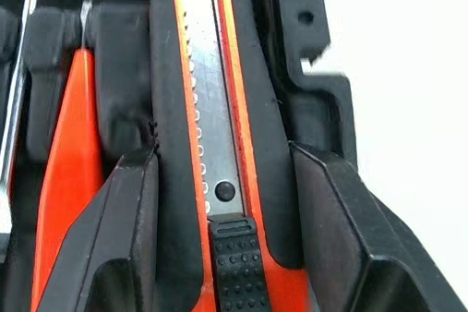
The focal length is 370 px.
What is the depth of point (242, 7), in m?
0.098
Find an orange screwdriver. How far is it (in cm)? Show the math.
Position in the image: (75, 177)
Edge pixels: (49, 158), (101, 169)
Size in the image = sqrt((101 - 49)^2 + (169 - 158)^2) = 53 px
Physical size: about 1.4 cm
Depth = focal length * physical size / size in the image = 370 * 1.4 / 53 = 9.8 cm
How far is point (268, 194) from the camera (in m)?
0.086
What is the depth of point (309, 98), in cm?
10.4
